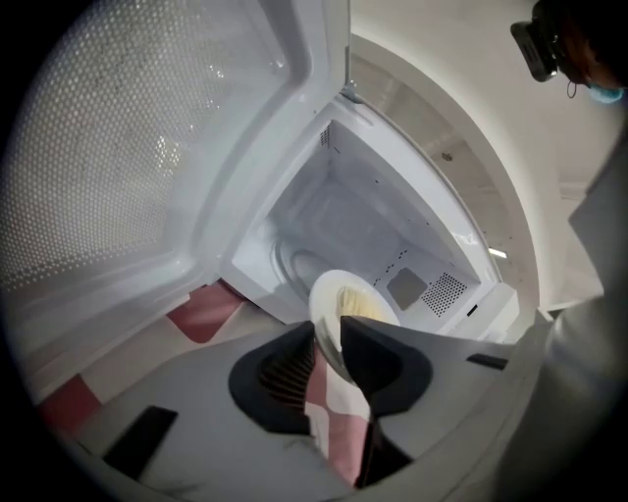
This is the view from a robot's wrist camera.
nearer the camera, the spot at pixel [382, 204] or the spot at pixel [235, 290]: the spot at pixel [235, 290]
the spot at pixel [402, 133] range from camera: 10.1 cm
camera proximity the spot at pixel [254, 297] vs the spot at pixel [277, 154]: the spot at pixel [277, 154]
estimated depth of the spot at pixel [287, 199]: 26.6 cm
the spot at pixel [282, 274] distance from viewpoint: 18.7 cm
